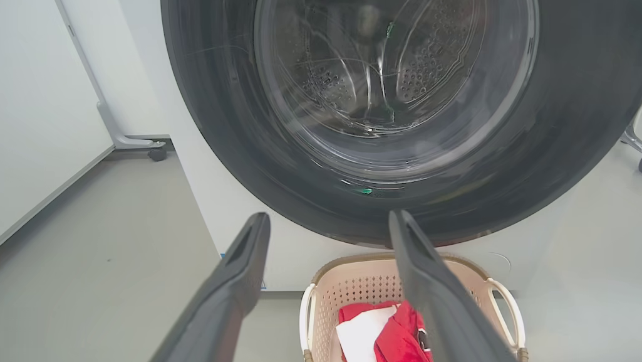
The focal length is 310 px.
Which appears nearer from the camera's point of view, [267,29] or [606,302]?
[267,29]

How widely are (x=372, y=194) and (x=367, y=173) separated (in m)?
0.031

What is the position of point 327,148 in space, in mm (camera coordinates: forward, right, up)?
(442, 11, 47)

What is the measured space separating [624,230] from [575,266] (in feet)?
0.913

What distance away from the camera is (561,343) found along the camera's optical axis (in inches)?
21.17

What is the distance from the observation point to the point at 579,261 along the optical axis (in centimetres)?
70.2

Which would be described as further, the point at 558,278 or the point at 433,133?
the point at 558,278

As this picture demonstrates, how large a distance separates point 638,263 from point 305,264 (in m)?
0.839

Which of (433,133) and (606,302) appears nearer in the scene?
(433,133)

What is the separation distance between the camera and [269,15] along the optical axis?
0.361 m

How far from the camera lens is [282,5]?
0.359 meters

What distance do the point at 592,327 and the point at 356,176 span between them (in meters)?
0.583

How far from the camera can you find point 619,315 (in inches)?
23.32

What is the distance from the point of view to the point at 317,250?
1.718ft

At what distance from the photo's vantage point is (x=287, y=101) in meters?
0.416

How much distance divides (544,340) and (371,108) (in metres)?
0.536

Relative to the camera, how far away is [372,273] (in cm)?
52.5

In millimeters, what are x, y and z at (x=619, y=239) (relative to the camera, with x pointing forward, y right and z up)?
(769, 795, -157)

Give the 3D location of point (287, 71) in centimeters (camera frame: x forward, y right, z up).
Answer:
(40.3, -4.4, 14.4)

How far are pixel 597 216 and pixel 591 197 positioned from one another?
96 mm

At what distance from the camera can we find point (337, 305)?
527 mm
